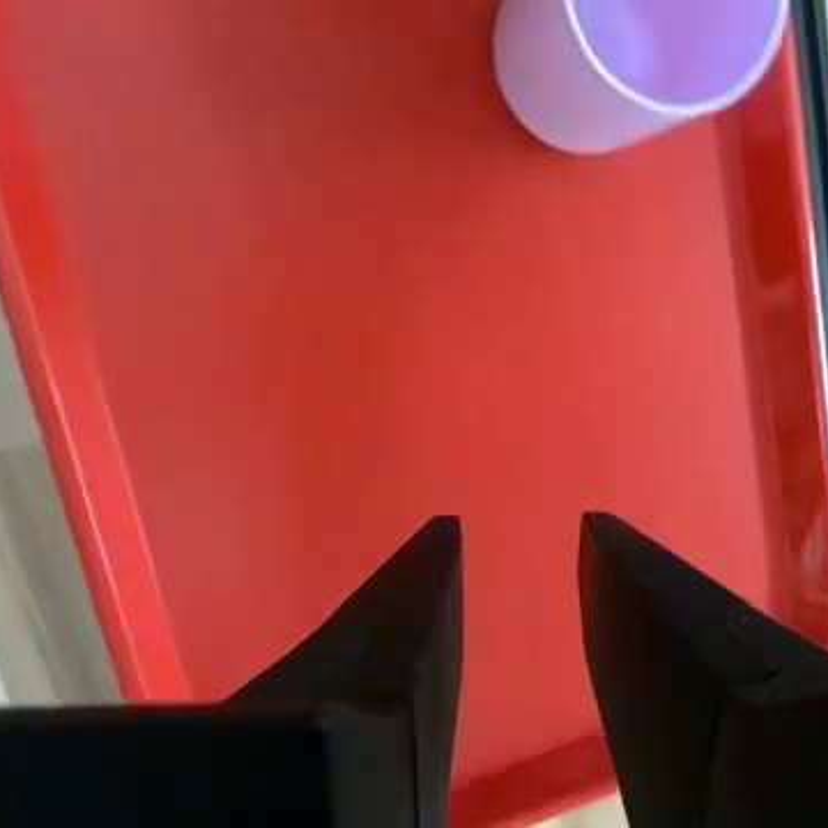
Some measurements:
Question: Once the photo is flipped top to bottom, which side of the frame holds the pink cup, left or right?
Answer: right

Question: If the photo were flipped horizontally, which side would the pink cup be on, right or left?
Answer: left

